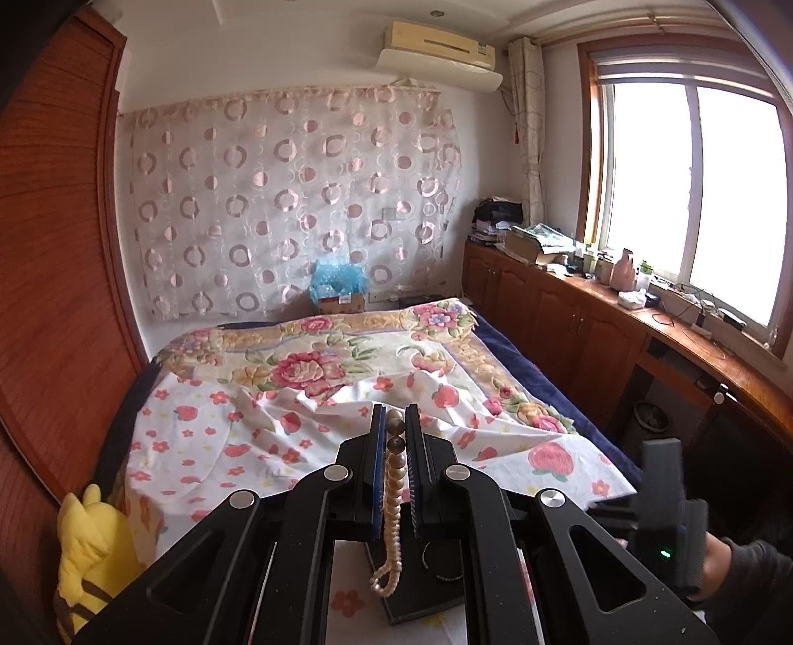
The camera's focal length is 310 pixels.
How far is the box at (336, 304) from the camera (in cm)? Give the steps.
Physical size ~ 29.8 cm
Endpoints: (318, 307), (364, 302)
Size in pixels = sqrt((364 - 318)**2 + (307 - 302)**2) = 46 px
Depth = focal length * physical size / size in pixels = 310 * 29.8 / 46 = 200.8 cm
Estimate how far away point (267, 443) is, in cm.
72.5
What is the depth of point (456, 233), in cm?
214.6
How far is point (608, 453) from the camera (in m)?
0.711
